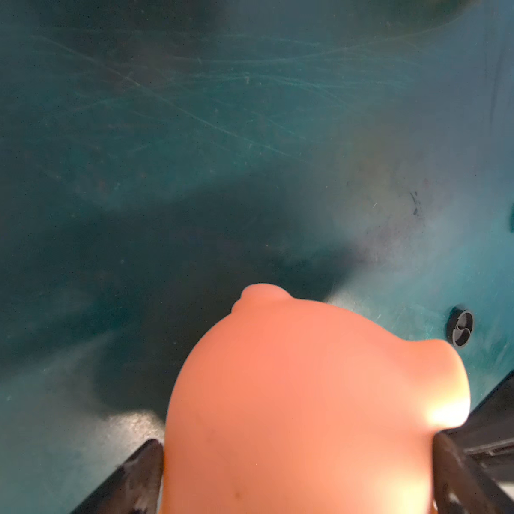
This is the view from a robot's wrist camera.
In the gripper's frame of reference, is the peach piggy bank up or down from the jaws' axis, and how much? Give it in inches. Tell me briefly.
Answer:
About 0.7 inches up.
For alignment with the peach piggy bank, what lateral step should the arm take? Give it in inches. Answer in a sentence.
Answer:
It's 0.2 inches right.
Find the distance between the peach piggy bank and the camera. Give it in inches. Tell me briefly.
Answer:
Around 3.2 inches.
